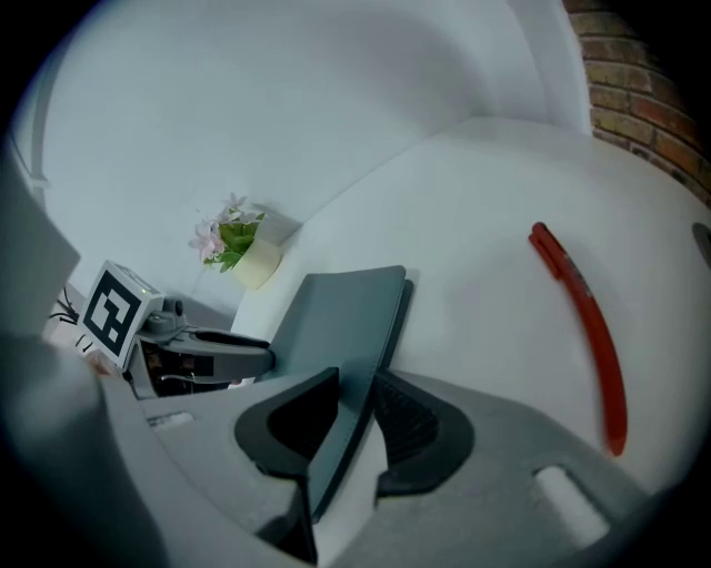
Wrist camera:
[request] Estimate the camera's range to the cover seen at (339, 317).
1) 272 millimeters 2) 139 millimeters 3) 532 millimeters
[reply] 2
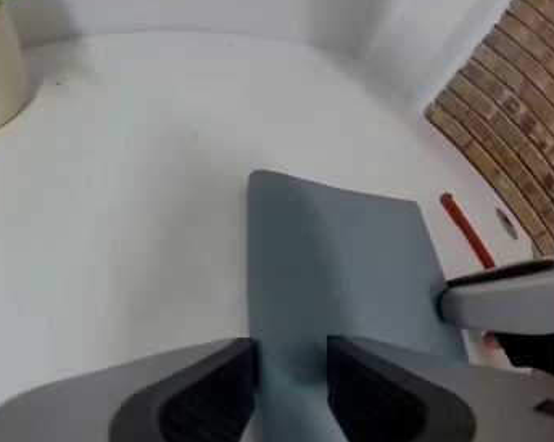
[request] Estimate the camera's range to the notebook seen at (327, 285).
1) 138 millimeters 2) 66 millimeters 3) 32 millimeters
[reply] 1
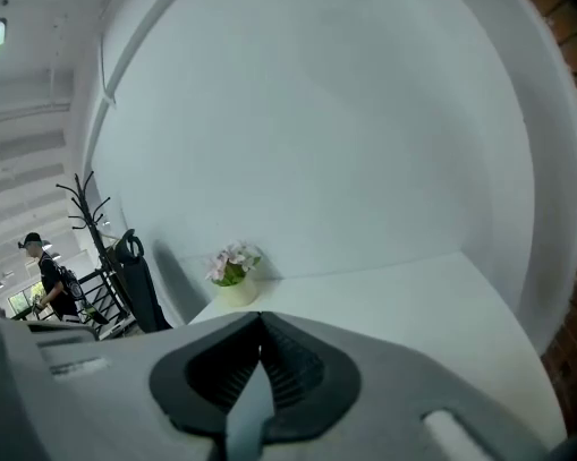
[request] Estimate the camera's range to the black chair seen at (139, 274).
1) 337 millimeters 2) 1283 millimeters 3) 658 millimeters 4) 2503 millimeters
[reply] 3
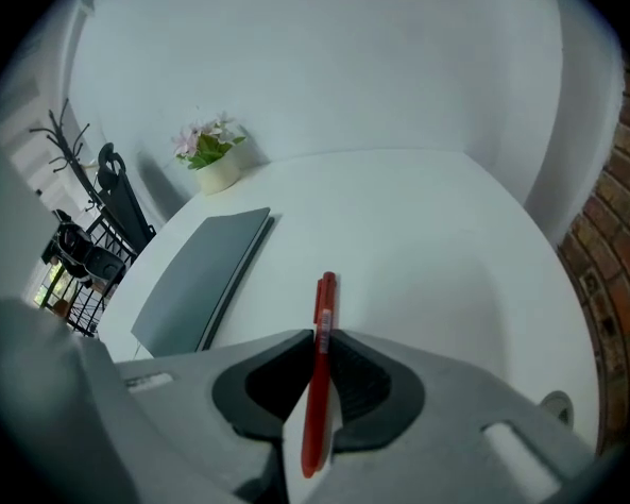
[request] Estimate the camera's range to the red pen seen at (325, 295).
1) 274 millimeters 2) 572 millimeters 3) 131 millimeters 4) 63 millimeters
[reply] 3
